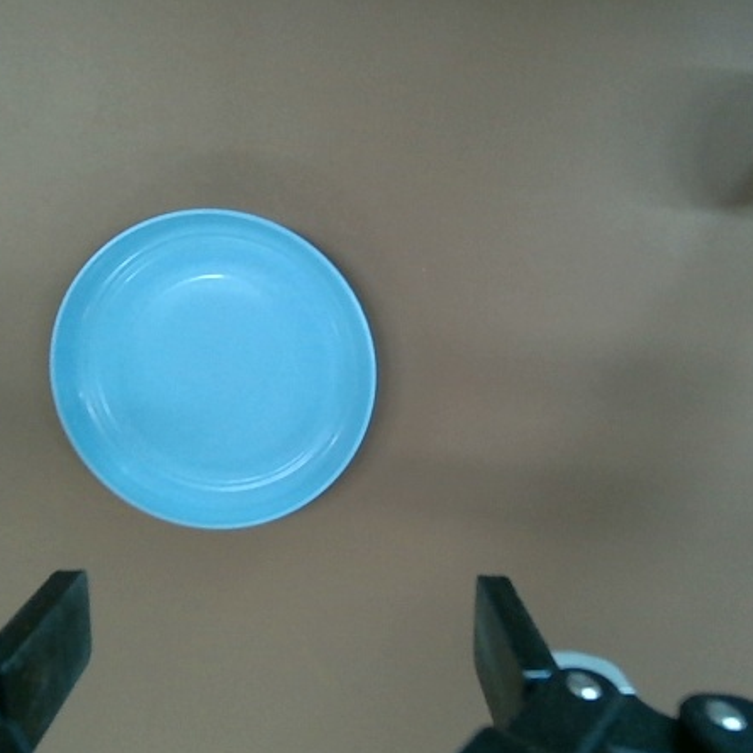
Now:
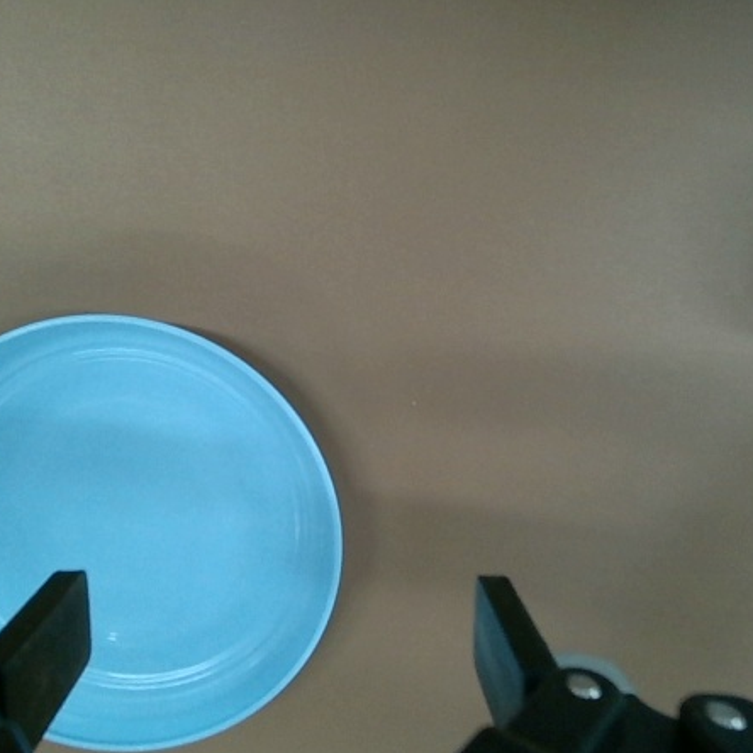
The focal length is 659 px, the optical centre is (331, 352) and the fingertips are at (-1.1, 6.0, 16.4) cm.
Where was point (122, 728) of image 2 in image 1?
[212, 514]
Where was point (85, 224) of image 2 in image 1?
[183, 148]
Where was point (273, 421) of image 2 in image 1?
[324, 286]
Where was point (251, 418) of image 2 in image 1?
[307, 286]
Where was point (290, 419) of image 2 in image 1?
[336, 281]
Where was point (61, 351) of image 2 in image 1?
[173, 239]
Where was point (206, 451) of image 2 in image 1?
[275, 312]
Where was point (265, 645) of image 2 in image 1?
[318, 456]
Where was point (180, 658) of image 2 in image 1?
[254, 467]
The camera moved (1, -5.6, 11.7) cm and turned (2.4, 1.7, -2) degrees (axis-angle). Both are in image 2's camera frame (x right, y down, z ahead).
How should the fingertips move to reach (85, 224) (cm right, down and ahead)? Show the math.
Same point in image 1: (183, 148)
Lens distortion: small
With the camera's turn undone = (183, 148) rotated by (-2.4, -1.7, 2) degrees = (171, 171)
Parallax in x = 171 − 85 = 86 px
Pixels from centre = 171 − 331 = -160 px
Depth = (focal length × move right − pixels from centre × move ahead) / parallax = (659 × 1 − (-160) × 11.7) / 86 = (659 − (-1872)) / 86 = 2531 / 86 = 29.4 cm
Right of the camera = (x − centre x) × depth / focal length = (85 − 331) × 29.4 / 659 = -11.0 cm
Down from the camera = (y − centre y) × depth / focal length = (224 − 352) × 29.4 / 659 = -5.7 cm
Offset = (right, down, depth) − fingertips = (-11.0, -5.7, 29.4) − (-1.1, 6.0, 16.4) = (-9.9, -11.7, 13.0) cm
If I closed now, would that point be between the fingertips? no
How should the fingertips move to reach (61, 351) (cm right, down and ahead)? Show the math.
Same point in image 1: (173, 239)
Lens distortion: small
With the camera's turn undone = (173, 239) rotated by (-2.4, -1.7, 2) degrees = (157, 261)
Parallax in x = 157 − 61 = 96 px
Pixels from centre = 157 − 331 = -174 px
Depth = (focal length × move right − pixels from centre × move ahead) / parallax = (659 × 1 − (-174) × 11.7) / 96 = (659 − (-2035.8)) / 96 = 2694.8 / 96 = 28.1 cm
Right of the camera = (x − centre x) × depth / focal length = (61 − 331) × 28.1 / 659 = -11.5 cm
Down from the camera = (y − centre y) × depth / focal length = (351 − 352) × 28.1 / 659 = 0.0 cm
Offset = (right, down, depth) − fingertips = (-11.5, 0.0, 28.1) − (-1.1, 6.0, 16.4) = (-10.4, -6.0, 11.7) cm
If I closed now, would that point be between the fingertips? no
